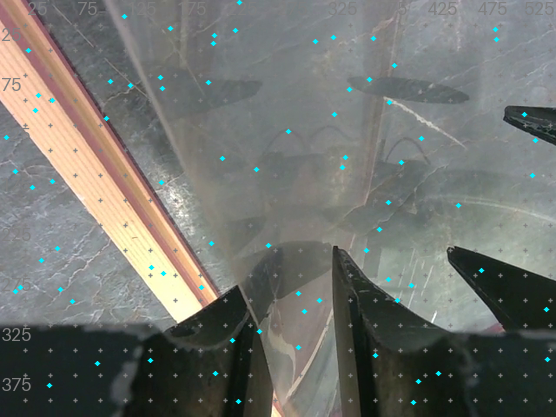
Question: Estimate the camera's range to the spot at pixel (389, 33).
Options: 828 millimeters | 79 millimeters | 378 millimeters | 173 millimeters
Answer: 173 millimeters

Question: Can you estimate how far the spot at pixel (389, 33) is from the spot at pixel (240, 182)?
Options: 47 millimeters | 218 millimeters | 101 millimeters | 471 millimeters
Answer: 101 millimeters

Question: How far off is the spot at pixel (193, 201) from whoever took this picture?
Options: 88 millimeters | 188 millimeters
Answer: 188 millimeters

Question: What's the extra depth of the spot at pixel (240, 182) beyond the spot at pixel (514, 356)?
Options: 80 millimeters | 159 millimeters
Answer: 159 millimeters

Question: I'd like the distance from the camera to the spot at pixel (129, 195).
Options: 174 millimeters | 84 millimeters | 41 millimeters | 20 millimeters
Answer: 174 millimeters

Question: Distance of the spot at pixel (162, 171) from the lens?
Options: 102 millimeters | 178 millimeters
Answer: 178 millimeters

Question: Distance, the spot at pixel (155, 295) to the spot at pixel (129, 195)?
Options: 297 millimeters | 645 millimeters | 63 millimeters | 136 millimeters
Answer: 63 millimeters

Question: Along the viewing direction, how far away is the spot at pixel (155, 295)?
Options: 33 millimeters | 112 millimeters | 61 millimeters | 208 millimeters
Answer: 208 millimeters

